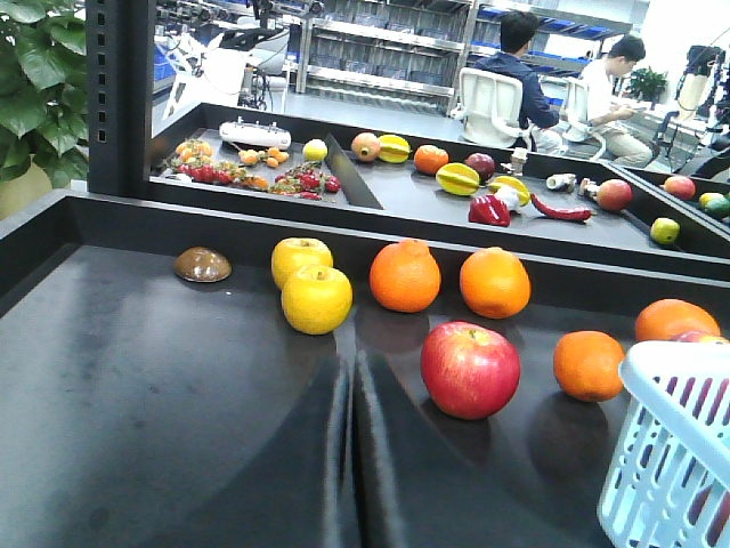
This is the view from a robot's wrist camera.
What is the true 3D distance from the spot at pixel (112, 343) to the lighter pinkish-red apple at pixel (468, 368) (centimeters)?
36.2 cm
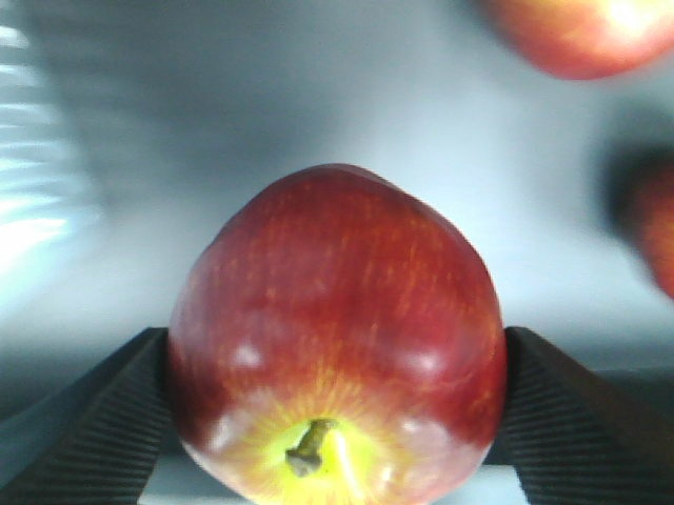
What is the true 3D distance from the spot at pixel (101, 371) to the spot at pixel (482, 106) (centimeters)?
17.5 cm
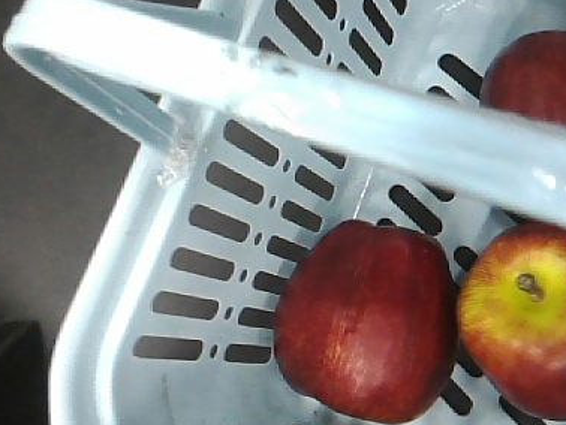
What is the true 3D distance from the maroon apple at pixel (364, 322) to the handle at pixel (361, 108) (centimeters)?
18.1 cm
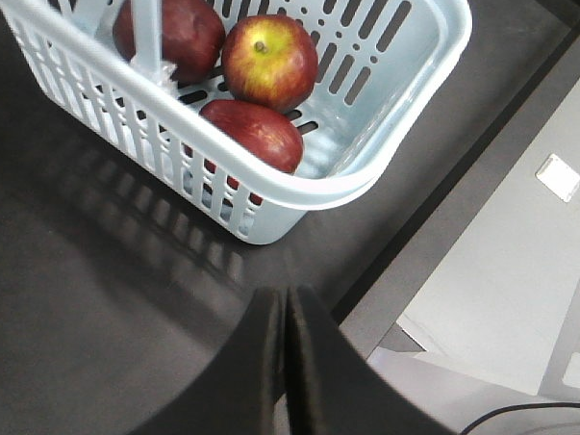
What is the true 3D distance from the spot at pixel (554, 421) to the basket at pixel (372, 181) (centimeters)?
34.7 cm
